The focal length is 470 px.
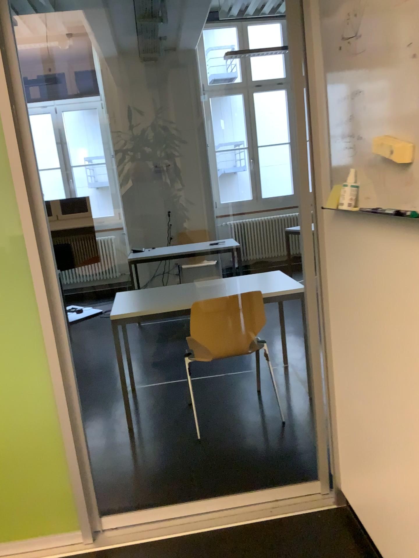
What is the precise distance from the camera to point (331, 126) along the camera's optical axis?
1.56 m

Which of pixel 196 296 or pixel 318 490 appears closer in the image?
pixel 318 490

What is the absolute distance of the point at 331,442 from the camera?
2.02 meters

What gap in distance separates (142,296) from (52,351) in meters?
1.23

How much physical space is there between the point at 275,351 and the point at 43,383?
2107mm

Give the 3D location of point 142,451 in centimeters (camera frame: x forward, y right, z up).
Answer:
(257, -37, -99)

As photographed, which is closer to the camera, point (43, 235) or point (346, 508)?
point (43, 235)

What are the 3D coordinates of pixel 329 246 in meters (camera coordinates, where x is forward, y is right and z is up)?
(1.77, 0.46, 0.10)

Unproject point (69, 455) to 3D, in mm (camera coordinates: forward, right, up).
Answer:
(1866, -556, -734)

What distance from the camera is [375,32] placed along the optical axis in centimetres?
116

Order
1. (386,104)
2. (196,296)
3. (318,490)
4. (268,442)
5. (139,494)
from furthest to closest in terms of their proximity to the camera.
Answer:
(196,296) > (268,442) > (139,494) > (318,490) > (386,104)

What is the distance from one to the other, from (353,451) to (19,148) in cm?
167

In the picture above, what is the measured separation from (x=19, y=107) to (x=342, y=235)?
4.06ft

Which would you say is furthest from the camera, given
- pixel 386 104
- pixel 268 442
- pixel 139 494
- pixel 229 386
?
pixel 229 386

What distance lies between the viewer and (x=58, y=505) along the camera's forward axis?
1.92 m

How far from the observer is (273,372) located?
3375mm

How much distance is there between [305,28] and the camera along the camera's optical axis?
5.38ft

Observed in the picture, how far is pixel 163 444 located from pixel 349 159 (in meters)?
1.90

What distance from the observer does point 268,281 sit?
2.91 m

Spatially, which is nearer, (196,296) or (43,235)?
(43,235)

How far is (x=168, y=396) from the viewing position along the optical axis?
320 cm

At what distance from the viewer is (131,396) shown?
3.23m

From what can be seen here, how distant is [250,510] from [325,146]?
1534 mm
